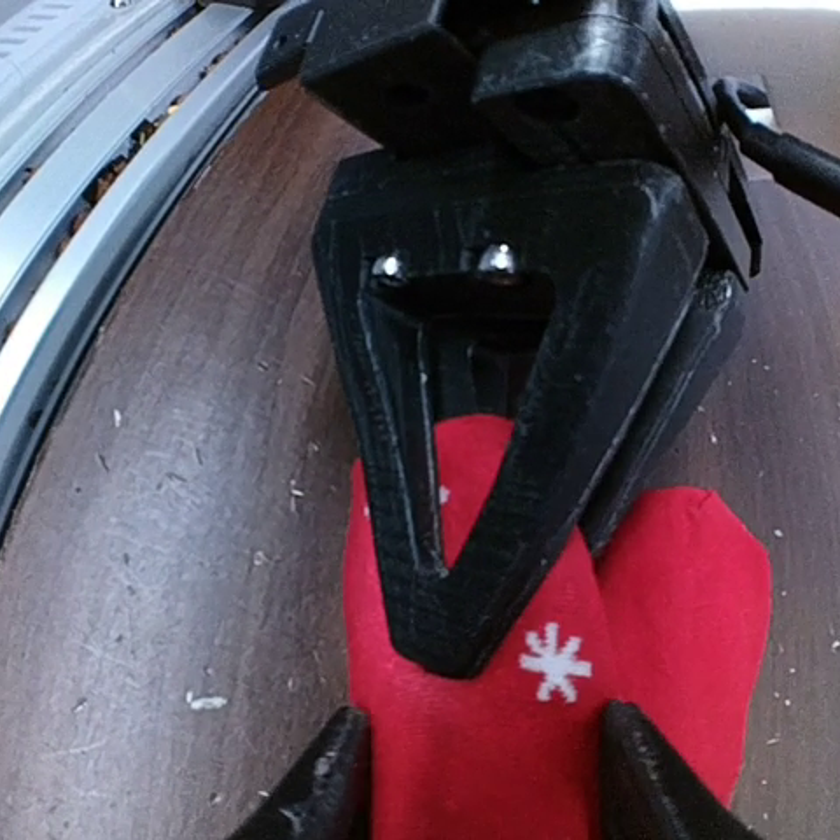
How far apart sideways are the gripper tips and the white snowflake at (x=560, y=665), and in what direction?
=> Right by 1.1 cm.
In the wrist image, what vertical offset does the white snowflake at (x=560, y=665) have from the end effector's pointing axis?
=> Up by 2.0 cm.
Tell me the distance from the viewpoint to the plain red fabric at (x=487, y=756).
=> 7.8 cm.
